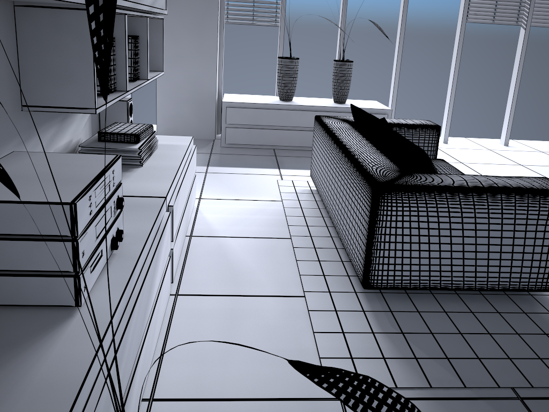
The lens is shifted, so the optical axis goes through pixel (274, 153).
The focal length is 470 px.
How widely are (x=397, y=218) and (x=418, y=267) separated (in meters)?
0.26

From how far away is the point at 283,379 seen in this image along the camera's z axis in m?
1.60

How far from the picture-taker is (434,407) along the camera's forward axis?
4.95 feet

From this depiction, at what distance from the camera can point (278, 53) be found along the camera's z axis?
5018mm

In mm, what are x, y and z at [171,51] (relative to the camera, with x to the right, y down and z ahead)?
(-1017, -1006, 4681)

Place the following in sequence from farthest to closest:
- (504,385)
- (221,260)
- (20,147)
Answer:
(221,260) → (20,147) → (504,385)

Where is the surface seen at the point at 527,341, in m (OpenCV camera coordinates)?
(1.00, 0.74, 1.87)

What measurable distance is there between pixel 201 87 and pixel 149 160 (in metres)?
2.46

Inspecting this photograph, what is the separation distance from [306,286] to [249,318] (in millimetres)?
368

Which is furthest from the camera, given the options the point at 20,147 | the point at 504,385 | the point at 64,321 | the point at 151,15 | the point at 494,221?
the point at 151,15

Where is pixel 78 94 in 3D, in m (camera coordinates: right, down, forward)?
(-0.75, -0.23, 1.82)

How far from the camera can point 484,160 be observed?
4739 mm

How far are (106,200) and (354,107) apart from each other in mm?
2184

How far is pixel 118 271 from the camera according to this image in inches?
52.7

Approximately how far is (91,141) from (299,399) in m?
1.52

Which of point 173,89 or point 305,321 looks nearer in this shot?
point 305,321

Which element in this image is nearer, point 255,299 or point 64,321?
point 64,321

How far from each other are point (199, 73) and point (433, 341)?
3.57m

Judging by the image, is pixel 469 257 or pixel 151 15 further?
pixel 151 15

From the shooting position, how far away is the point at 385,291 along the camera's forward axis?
2176mm

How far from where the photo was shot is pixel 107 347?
42.9 inches

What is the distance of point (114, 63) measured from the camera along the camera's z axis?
7.45 ft

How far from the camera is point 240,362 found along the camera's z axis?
166 centimetres
